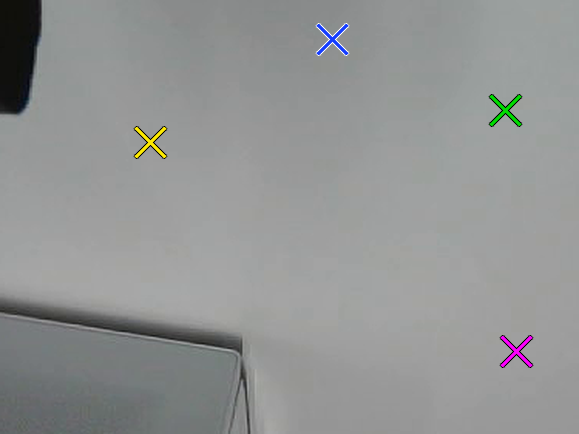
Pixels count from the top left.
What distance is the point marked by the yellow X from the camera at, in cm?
38.9
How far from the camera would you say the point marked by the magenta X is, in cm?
45.9
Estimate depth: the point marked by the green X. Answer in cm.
35.5
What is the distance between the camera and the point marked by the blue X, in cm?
34.3
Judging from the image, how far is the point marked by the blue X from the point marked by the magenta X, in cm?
23.2
